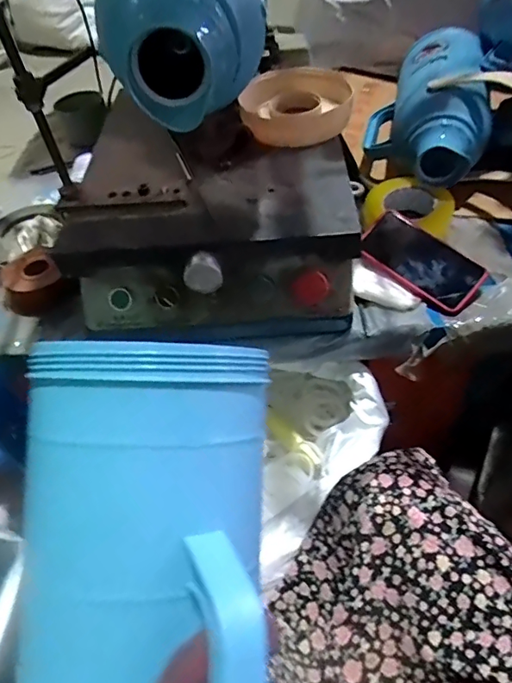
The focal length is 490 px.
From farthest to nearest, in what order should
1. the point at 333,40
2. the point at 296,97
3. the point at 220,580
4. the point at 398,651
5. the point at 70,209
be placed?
the point at 333,40
the point at 296,97
the point at 70,209
the point at 398,651
the point at 220,580

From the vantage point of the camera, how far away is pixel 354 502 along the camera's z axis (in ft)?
1.621

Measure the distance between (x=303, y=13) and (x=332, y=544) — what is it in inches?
50.14

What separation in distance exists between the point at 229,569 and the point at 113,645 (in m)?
0.080

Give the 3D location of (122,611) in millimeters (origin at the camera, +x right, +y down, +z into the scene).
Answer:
(-74, 151, 271)

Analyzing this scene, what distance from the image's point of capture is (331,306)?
0.612 meters

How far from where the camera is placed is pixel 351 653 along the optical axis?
0.442 meters

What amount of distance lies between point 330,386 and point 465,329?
0.218m

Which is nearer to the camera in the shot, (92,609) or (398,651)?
(92,609)

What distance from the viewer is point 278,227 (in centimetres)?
54.5

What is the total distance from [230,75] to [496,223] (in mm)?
514

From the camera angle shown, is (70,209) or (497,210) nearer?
(70,209)

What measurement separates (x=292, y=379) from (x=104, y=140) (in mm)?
456

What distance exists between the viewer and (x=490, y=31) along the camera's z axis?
81.4 cm

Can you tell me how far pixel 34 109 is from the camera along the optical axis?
517 mm

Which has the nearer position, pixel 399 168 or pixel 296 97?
pixel 296 97

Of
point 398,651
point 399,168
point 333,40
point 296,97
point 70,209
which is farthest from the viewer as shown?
point 333,40

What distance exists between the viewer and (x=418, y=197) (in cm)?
74.2

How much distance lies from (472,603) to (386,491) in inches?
4.51

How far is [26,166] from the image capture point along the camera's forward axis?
0.968 metres

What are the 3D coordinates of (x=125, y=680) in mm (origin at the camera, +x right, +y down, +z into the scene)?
(-69, 180, 258)

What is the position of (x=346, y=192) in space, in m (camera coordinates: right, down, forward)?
(0.105, -0.174, 0.567)

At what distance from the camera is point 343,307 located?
2.004 ft
